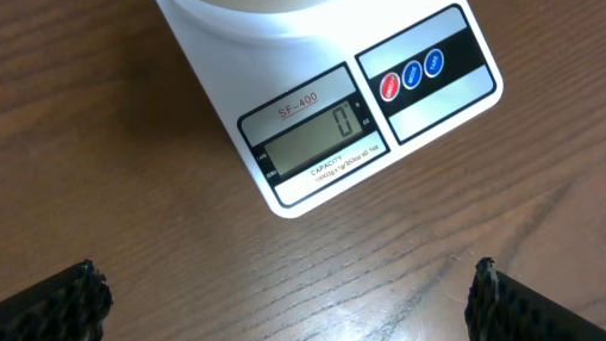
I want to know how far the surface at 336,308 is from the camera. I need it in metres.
Roughly 0.23 metres.
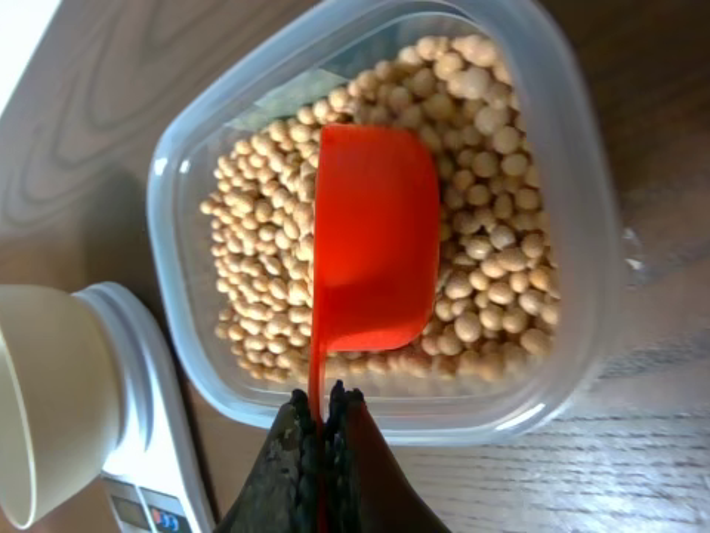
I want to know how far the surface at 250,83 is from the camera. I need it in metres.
Roughly 0.15 metres.
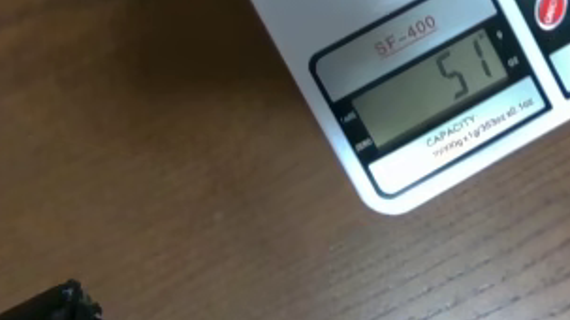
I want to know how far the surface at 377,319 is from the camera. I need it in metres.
Roughly 0.22 metres.
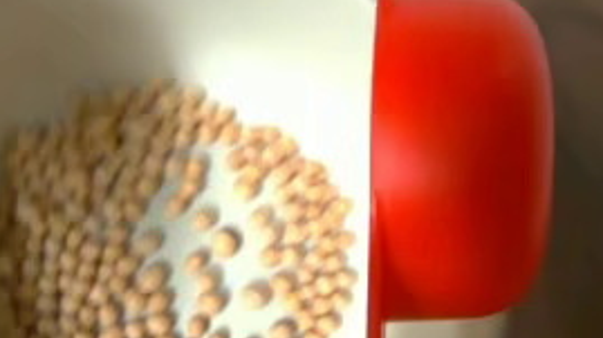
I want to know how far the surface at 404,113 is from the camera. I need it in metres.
Roughly 0.10 metres.
